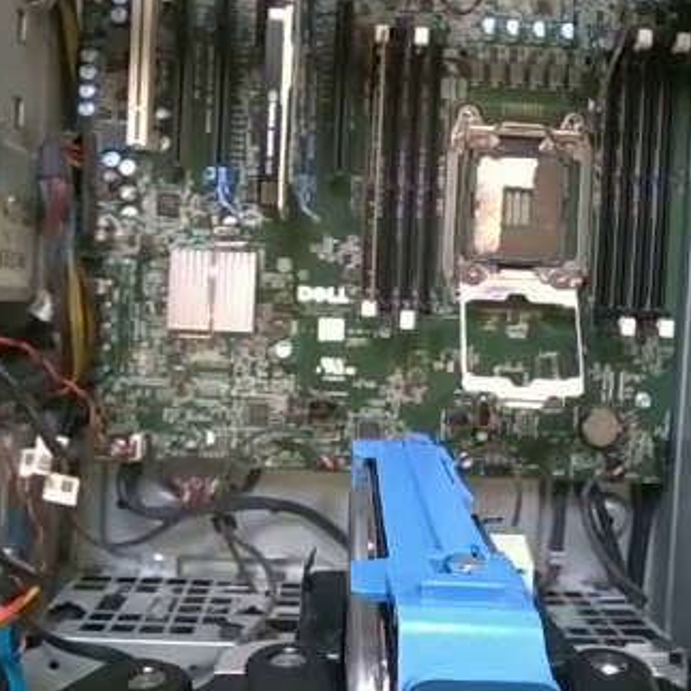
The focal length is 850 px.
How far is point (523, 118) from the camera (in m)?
0.449
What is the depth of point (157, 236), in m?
0.444
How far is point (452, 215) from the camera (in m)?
0.448
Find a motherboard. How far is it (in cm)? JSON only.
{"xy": [366, 221], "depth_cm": 44.6}
